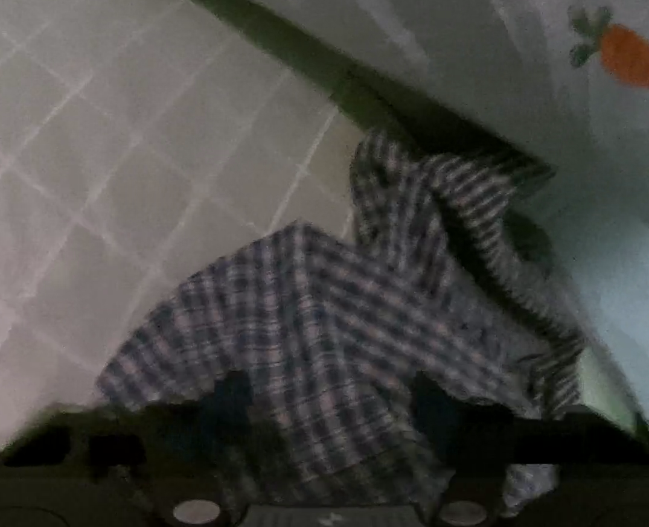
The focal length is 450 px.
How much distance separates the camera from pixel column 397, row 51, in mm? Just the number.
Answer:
195
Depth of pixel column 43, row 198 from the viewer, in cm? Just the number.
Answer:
14.2
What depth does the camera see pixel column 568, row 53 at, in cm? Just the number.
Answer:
16.2
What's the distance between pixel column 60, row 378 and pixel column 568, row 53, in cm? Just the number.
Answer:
24.3
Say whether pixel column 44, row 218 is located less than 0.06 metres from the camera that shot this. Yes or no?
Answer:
No.
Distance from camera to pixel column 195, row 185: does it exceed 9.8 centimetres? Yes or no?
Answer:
Yes.
